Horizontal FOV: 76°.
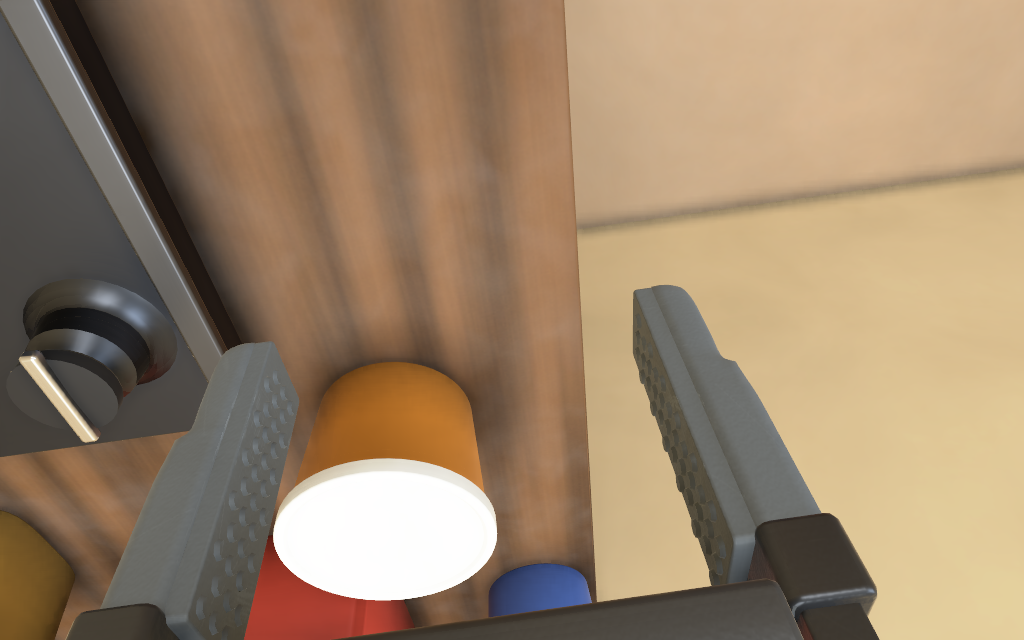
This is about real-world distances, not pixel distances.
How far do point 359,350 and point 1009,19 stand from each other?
1.247 m

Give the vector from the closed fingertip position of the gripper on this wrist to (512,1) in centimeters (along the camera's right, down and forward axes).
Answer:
(1.1, -13.6, 13.7)

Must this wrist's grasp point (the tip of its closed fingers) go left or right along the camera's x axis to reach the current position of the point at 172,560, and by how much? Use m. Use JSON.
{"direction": "left", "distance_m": 0.035}

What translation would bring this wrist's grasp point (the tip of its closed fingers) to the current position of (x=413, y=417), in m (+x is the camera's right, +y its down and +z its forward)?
(-0.042, 0.046, 0.214)

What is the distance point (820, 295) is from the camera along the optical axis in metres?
1.014

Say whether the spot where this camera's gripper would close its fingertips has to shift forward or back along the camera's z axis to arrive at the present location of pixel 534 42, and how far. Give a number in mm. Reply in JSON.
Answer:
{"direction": "forward", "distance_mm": 148}

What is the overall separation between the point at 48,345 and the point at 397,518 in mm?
173

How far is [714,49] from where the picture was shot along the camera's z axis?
3.466ft

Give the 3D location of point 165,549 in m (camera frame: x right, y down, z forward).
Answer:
(-0.047, 0.031, 0.089)

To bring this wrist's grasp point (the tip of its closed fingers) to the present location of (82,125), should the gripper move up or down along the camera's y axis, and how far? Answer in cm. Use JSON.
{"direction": "up", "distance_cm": 7.7}

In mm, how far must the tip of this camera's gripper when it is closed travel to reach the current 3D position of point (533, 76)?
194

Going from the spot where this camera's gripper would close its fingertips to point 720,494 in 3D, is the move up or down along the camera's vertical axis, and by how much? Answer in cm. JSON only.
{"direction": "down", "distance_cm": 1.8}

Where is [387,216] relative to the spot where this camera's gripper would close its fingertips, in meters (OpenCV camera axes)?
(-0.051, -0.056, 0.193)

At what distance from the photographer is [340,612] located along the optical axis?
0.418m

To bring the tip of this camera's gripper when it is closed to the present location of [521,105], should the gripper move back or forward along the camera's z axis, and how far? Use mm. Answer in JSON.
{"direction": "forward", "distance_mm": 164}

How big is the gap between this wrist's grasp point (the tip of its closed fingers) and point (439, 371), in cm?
26.3

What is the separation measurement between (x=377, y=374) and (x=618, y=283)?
774 millimetres

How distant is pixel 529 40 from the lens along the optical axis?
277 mm

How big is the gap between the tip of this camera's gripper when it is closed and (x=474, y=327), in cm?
24.1

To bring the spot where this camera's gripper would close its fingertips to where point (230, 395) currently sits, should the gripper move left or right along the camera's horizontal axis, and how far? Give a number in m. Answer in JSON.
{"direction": "left", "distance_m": 0.038}
